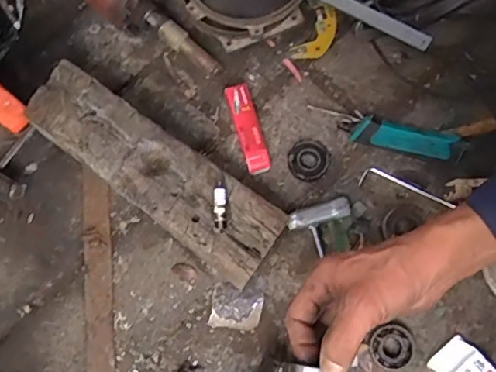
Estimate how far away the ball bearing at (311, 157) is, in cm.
59.0
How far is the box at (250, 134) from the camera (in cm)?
59.6
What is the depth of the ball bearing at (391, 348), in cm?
54.2
